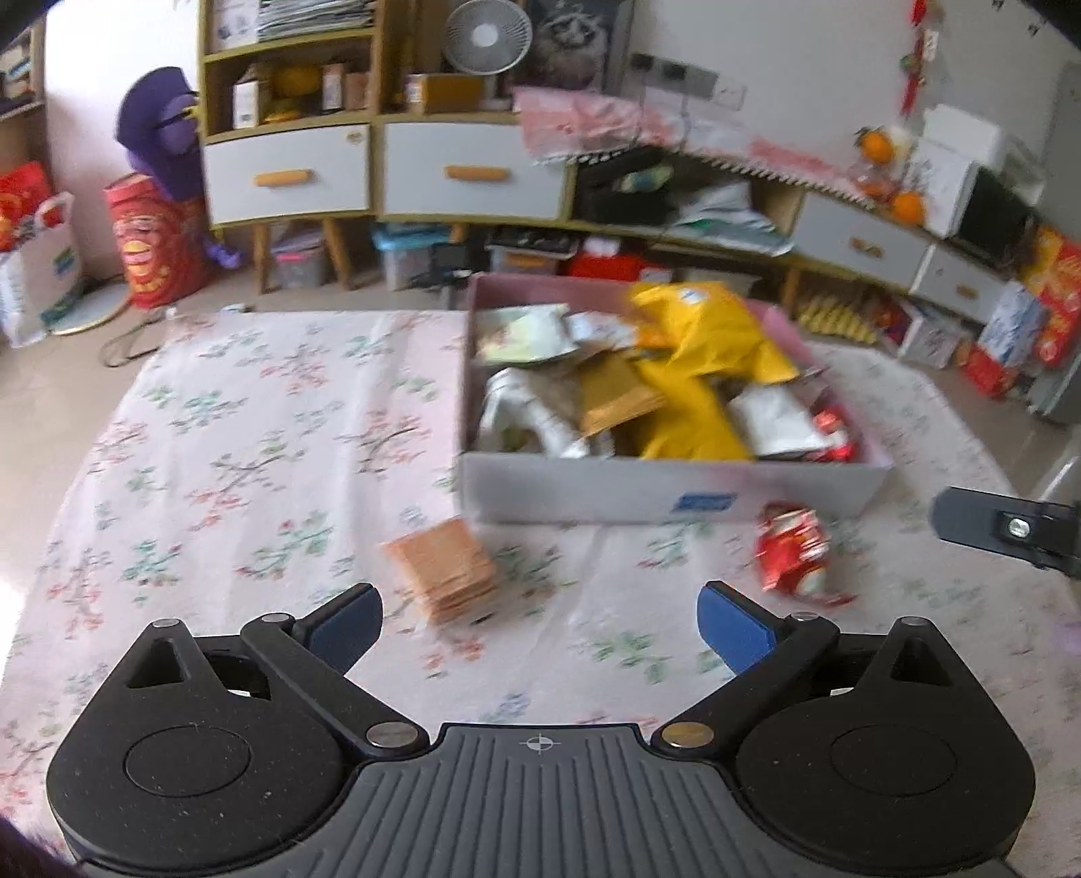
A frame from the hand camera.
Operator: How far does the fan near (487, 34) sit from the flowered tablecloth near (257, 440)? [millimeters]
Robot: They're about 958 millimeters apart.
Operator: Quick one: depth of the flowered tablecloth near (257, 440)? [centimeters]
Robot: That's 27.0 centimeters.
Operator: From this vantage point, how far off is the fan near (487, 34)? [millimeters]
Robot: 722 millimeters.
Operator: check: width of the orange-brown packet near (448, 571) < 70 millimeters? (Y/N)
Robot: Y
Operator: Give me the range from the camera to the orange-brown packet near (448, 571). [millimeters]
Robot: The camera is 206 millimeters from the orange-brown packet near (448, 571).
